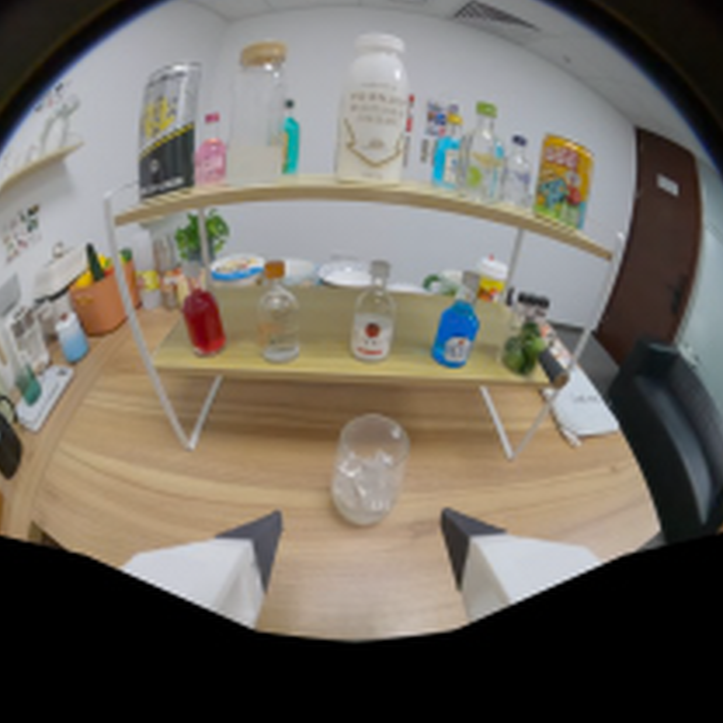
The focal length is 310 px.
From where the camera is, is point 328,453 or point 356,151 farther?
point 328,453

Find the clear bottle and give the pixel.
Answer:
(373,318)

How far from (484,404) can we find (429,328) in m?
0.218

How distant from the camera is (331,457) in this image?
39.6 centimetres

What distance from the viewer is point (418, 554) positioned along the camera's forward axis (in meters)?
0.293

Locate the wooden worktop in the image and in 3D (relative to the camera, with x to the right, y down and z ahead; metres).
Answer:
(175, 474), at (-0.253, 0.153, 0.337)

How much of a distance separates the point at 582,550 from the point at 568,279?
2.794 meters

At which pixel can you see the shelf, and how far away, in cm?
(338, 366), 29.7 cm

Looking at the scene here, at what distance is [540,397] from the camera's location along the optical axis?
0.525 meters

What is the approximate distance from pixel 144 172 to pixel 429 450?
474 mm

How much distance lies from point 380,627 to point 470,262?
7.305 feet

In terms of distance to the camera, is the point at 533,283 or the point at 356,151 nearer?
the point at 356,151

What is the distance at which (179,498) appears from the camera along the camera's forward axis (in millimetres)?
309

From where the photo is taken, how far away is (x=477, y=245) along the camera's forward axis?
196.2 centimetres

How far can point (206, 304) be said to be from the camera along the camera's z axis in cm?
26.1

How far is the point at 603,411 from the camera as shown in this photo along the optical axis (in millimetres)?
478

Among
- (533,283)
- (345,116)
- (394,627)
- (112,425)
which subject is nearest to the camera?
(345,116)

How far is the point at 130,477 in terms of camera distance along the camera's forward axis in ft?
1.027

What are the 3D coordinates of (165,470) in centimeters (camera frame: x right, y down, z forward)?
(-27.3, 15.1, 33.8)

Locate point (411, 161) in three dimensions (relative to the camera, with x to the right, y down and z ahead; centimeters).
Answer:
(32.7, -127.9, 161.2)
